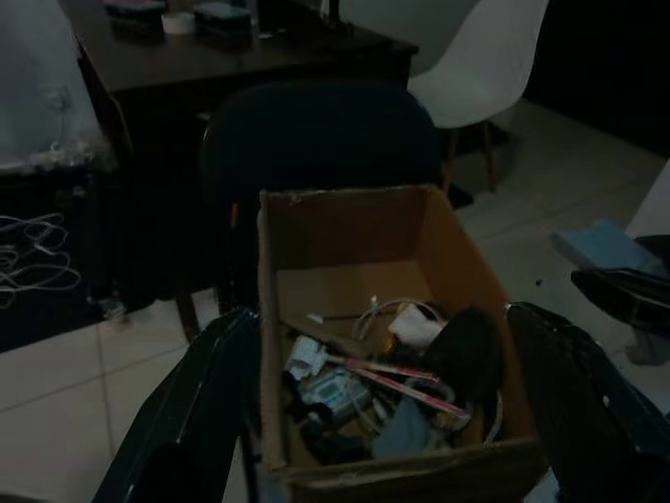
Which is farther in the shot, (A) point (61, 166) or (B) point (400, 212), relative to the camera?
(A) point (61, 166)

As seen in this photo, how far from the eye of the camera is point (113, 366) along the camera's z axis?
1147mm

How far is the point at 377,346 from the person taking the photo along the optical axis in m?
0.70

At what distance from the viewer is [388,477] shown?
0.40m

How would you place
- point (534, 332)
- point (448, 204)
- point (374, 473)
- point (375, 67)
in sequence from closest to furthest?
1. point (534, 332)
2. point (374, 473)
3. point (448, 204)
4. point (375, 67)

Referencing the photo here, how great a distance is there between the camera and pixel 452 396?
0.57m

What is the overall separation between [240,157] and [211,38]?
0.52 m

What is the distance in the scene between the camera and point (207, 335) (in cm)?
9.2

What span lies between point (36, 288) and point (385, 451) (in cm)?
131.6

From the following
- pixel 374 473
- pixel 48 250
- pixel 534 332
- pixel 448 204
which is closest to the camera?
pixel 534 332

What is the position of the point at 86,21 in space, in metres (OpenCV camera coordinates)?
(-0.676, -0.612, 1.133)

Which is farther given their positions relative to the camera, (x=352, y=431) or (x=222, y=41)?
(x=222, y=41)

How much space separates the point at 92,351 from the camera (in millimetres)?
1179

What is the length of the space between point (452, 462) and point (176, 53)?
3.093ft

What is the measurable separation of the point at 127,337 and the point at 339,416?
34.54 inches

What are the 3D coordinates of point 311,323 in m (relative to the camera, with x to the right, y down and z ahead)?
(-0.047, 0.121, 0.717)

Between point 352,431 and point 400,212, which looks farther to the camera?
point 400,212

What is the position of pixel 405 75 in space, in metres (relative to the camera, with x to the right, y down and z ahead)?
(0.167, -0.440, 1.070)

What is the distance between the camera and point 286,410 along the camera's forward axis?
61.0cm

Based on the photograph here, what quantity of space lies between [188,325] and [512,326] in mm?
1162

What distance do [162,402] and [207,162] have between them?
676 millimetres

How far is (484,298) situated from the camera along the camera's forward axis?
62.4 centimetres

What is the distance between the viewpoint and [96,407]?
105.3 centimetres
